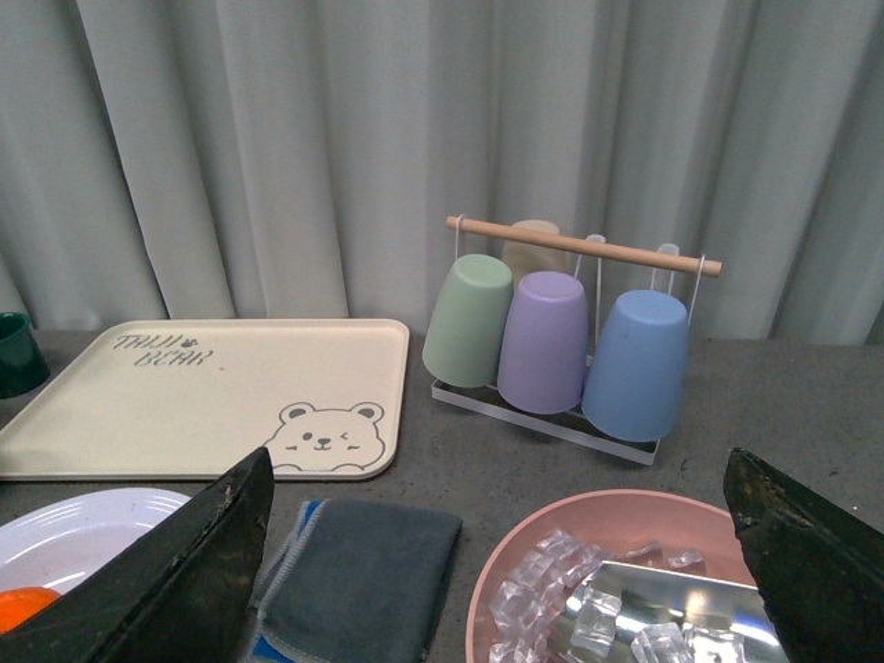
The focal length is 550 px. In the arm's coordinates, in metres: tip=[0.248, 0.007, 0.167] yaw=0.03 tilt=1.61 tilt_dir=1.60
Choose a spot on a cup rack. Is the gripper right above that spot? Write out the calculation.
Cup rack: pixel (572, 427)
Spot straight below the gripper: below the image
Offset right in the image ≈ 0.104 m
Offset up in the image ≈ 0.338 m
Image right, in the arm's axes = (cos(yaw), sin(yaw)) = (cos(0.03), sin(0.03)) = (1.000, 0.030)
Image up, in the arm's axes = (-sin(yaw), cos(yaw)) = (-0.030, 1.000)
Move = offset right × image right + offset up × image up = 0.104 × (1.000, 0.030) + 0.338 × (-0.030, 1.000) = (0.094, 0.341) m
Target = tip + move = (0.248, 0.007) + (0.094, 0.341) = (0.342, 0.348) m
Length of the move = √(0.094² + 0.341²) = 0.354 m
Lined up (within 0.02 m)? 0.354 ≥ 0.02, so no
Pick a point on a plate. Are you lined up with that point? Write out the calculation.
Plate: pixel (62, 542)
Spot straight below the gripper: below the image
Offset right in the image ≈ -0.294 m
Offset up in the image ≈ 0.203 m
Image right, in the arm's axes = (cos(yaw), sin(yaw)) = (cos(0.03), sin(0.03)) = (1.000, 0.030)
Image up, in the arm's axes = (-sin(yaw), cos(yaw)) = (-0.030, 1.000)
Move = offset right × image right + offset up × image up = -0.294 × (1.000, 0.030) + 0.203 × (-0.030, 1.000) = (-0.300, 0.194) m
Target = tip + move = (0.248, 0.007) + (-0.300, 0.194) = (-0.052, 0.201) m
Length of the move = √((-0.300)² + 0.194²) = 0.357 m
Lined up (within 0.02 m)? 0.357 ≥ 0.02, so no
